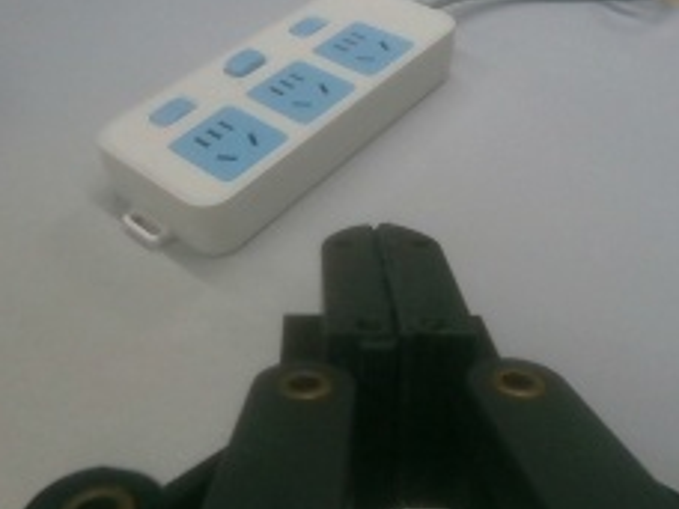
**What's the real length of the strip, longest dimension (cm)? Reply in plain English.**
17.4 cm end to end.

